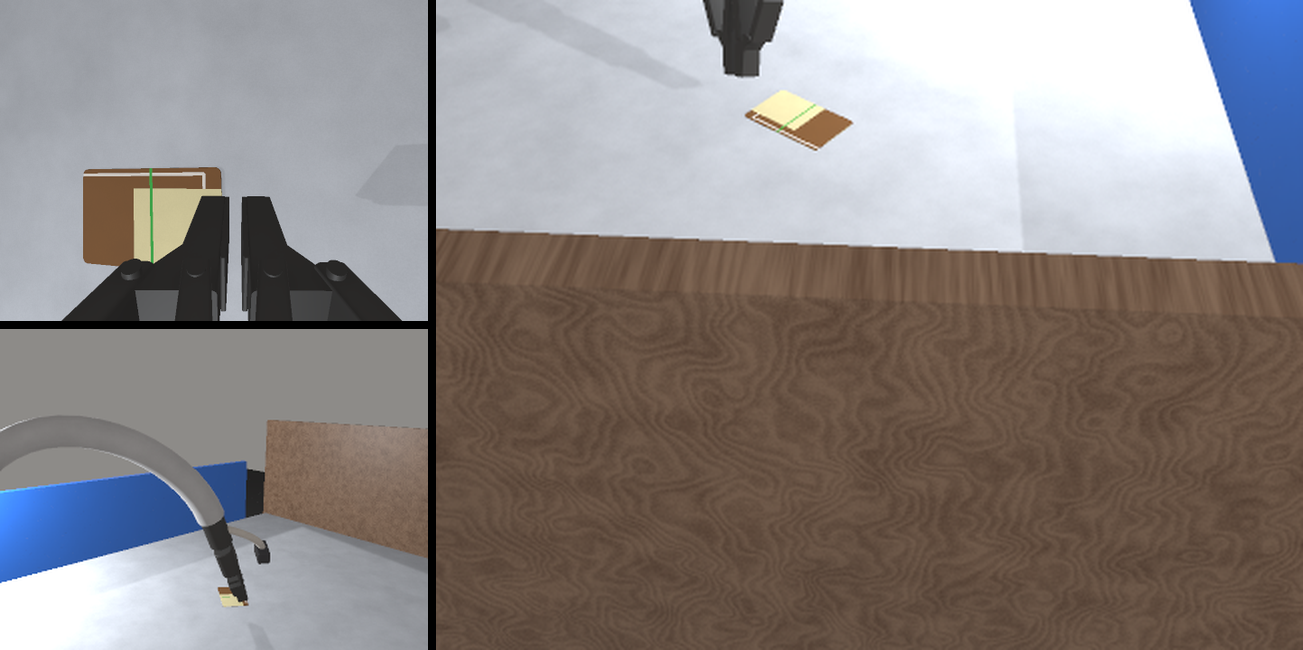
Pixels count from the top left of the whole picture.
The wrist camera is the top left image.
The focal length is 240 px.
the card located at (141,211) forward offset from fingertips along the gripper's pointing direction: 36 millimetres.
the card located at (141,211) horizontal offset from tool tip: Left 52 millimetres.
